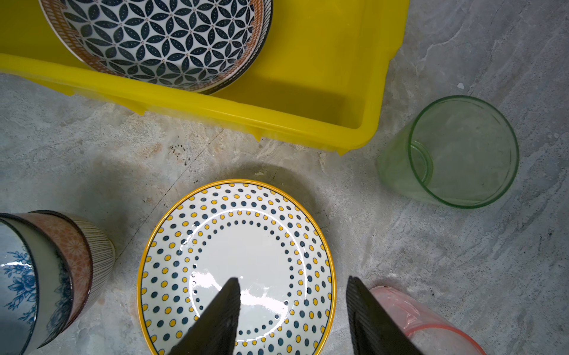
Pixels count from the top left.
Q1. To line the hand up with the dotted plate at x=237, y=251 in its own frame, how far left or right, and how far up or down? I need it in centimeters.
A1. Left 6.2 cm / down 9.3 cm.

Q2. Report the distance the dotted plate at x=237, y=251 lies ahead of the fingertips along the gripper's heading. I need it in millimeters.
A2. 110 mm.

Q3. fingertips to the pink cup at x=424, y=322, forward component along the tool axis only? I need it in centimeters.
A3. 2.2 cm.

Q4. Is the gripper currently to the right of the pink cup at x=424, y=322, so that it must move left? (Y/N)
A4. N.

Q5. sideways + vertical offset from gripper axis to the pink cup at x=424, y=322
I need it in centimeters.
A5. Right 9.7 cm / down 6.9 cm.

